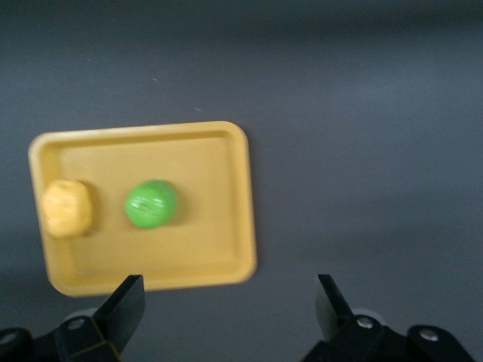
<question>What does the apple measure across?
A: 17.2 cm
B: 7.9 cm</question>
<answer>B: 7.9 cm</answer>
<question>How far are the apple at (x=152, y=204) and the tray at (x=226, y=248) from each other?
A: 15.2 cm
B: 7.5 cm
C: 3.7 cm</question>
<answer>A: 15.2 cm</answer>
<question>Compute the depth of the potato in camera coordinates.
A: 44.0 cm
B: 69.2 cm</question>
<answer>A: 44.0 cm</answer>
